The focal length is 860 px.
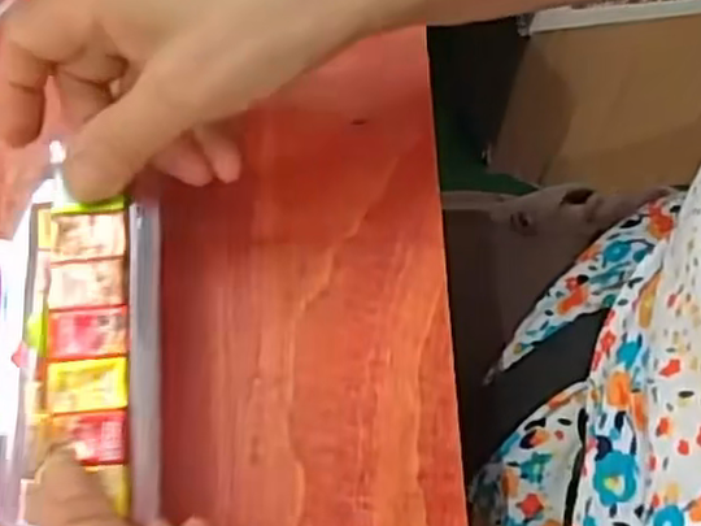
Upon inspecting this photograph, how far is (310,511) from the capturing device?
0.990 ft

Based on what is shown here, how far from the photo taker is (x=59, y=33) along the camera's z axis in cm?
27.2

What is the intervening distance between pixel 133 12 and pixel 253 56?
0.129 feet

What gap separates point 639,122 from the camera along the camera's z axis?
95.5cm

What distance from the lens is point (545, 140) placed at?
1.059m

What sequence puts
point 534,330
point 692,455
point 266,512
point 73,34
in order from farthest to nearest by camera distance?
point 534,330, point 266,512, point 73,34, point 692,455

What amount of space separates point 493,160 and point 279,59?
0.830 meters

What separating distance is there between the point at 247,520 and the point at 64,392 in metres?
0.079

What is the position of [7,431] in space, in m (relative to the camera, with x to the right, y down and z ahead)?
(-0.124, 0.061, 0.303)

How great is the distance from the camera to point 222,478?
30.4 centimetres

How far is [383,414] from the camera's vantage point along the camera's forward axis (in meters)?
0.314

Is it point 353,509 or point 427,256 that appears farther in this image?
point 427,256

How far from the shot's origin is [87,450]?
264 millimetres

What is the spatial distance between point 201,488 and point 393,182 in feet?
0.456

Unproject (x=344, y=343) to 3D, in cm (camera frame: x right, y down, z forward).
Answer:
(-0.3, 3.0, 32.2)

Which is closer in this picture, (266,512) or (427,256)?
(266,512)

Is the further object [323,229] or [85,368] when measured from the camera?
[323,229]

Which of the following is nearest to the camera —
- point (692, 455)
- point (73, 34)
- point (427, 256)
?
point (692, 455)

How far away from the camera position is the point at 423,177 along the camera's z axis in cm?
34.4

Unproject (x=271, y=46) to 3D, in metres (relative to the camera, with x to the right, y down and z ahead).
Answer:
(-0.024, -0.066, 0.260)

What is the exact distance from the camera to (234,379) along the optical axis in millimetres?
316

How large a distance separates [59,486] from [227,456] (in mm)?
73

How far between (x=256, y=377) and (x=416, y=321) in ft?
0.209
